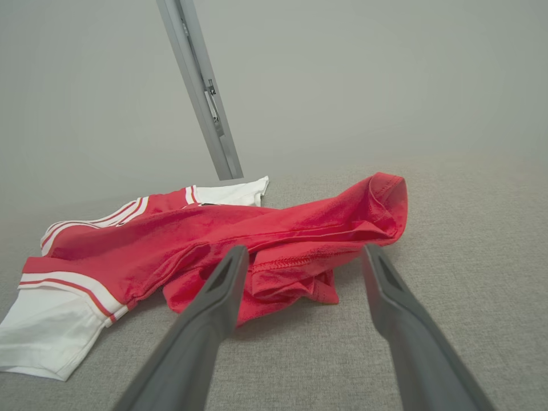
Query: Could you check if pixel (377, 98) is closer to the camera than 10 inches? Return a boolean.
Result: False
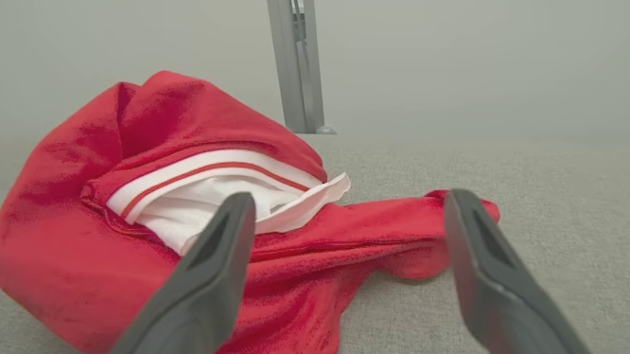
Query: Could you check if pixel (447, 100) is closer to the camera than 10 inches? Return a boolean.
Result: False
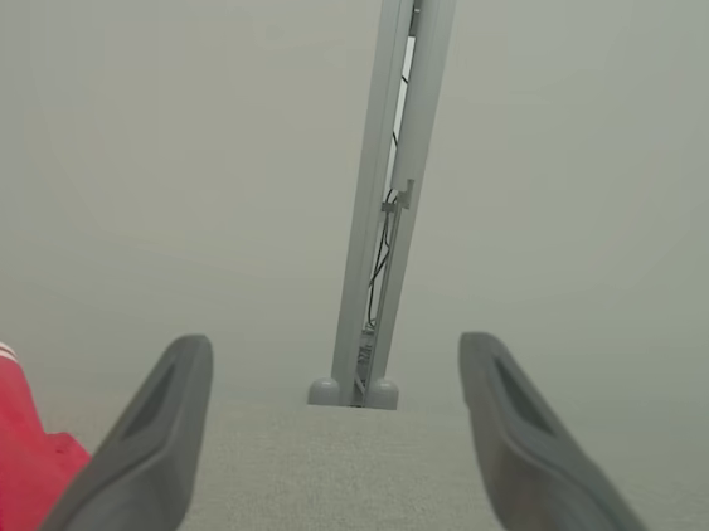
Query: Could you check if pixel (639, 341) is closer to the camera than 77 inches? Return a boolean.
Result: True
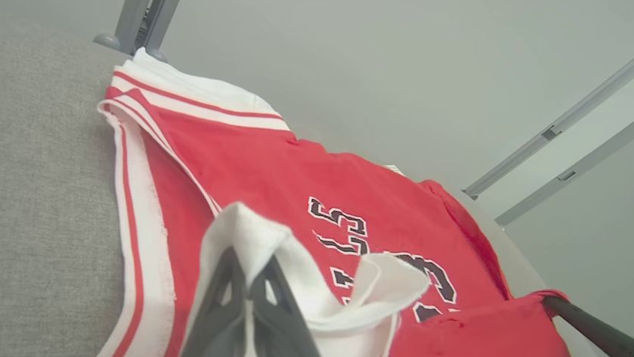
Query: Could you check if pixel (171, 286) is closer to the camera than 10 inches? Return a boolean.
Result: True
